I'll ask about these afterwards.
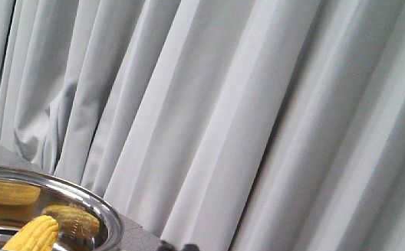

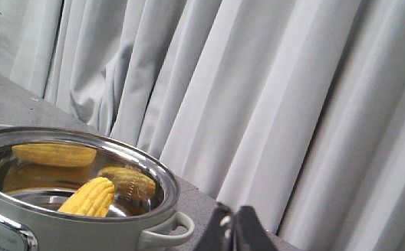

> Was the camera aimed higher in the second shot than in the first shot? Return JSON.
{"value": "no"}
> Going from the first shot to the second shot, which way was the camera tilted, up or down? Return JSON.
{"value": "down"}
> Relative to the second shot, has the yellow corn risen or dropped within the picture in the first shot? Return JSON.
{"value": "dropped"}
